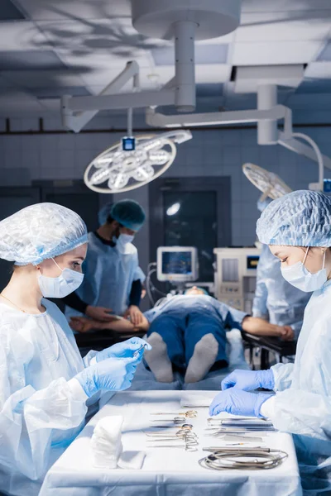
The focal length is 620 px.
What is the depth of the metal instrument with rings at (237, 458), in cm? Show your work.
Edge pixels: (200, 459), (286, 458)
True size ≈ 20.4 cm
Size in the image = √((286 − 200)² + (459 − 458)²) = 86 px
Distance = focal length × true size ÷ size in the image = 620 × 20.4 ÷ 86 = 147.1 cm
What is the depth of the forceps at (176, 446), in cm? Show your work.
Edge pixels: (147, 445), (198, 448)
True size ≈ 12.8 cm
Size in the image = √((198 − 147)² + (448 − 445)²) = 51 px
Distance = focal length × true size ÷ size in the image = 620 × 12.8 ÷ 51 = 155.6 cm
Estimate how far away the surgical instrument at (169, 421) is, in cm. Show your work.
Edge pixels: (151, 422), (186, 420)
True size ≈ 10.3 cm
Size in the image = √((186 − 151)² + (422 − 420)²) = 35 px
Distance = focal length × true size ÷ size in the image = 620 × 10.3 ÷ 35 = 182.5 cm
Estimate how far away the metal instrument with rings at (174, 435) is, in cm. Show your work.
Edge pixels: (145, 434), (196, 434)
True size ≈ 13.7 cm
Size in the image = 196 − 145 = 51 px
Distance = focal length × true size ÷ size in the image = 620 × 13.7 ÷ 51 = 166.5 cm
